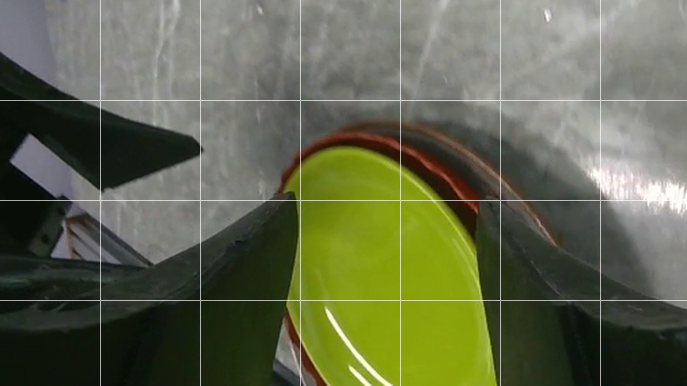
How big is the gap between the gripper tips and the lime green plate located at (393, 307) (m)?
0.130 m
